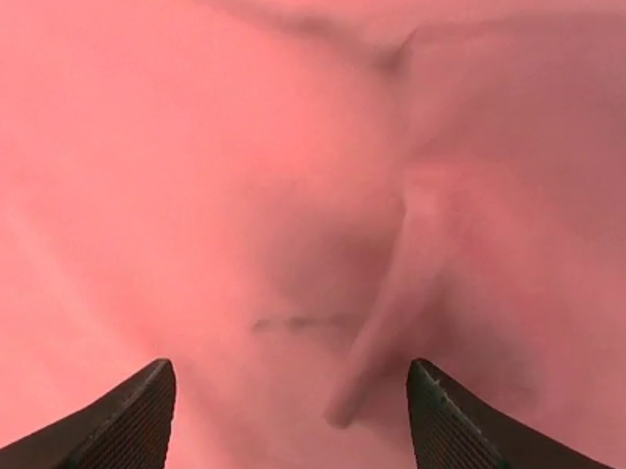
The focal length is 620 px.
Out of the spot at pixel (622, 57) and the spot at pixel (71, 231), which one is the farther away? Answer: The spot at pixel (71, 231)
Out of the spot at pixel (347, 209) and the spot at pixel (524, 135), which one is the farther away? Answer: The spot at pixel (347, 209)
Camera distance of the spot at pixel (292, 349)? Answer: Roughly 0.192 m
